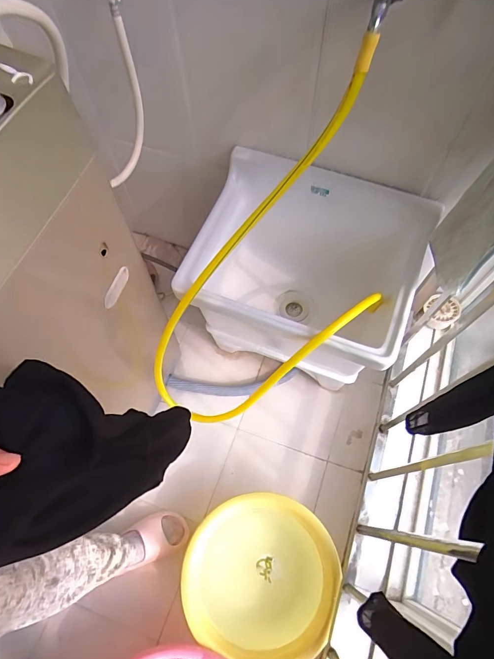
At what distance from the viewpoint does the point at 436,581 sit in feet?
3.273

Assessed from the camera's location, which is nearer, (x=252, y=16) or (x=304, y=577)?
(x=252, y=16)

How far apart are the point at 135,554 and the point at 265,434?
0.496m

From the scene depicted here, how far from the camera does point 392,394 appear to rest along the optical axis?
102.7 cm

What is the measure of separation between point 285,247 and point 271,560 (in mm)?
884

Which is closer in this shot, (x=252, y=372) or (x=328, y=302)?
(x=328, y=302)

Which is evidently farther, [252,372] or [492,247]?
[252,372]

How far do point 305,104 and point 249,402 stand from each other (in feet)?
2.335

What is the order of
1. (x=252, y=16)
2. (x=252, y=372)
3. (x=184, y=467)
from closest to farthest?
(x=252, y=16), (x=184, y=467), (x=252, y=372)

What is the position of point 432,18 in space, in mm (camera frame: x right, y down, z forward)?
(300, -499, 634)

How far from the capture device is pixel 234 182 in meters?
0.969

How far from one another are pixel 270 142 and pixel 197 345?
684 mm

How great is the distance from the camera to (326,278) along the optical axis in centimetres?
112.0

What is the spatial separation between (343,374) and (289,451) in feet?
1.031

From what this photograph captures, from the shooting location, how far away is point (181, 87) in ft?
2.763

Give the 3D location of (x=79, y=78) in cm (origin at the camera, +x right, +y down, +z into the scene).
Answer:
(-39.0, -58.0, 92.0)

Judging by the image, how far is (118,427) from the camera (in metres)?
0.513

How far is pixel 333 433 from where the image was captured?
1209 millimetres

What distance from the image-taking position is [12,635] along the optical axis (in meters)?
0.921

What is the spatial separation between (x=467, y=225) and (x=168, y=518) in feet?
3.448

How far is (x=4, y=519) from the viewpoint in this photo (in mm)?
246

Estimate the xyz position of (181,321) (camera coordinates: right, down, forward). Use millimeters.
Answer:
(-233, -25, 1354)

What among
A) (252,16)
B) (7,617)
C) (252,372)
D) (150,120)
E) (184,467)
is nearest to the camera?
(7,617)
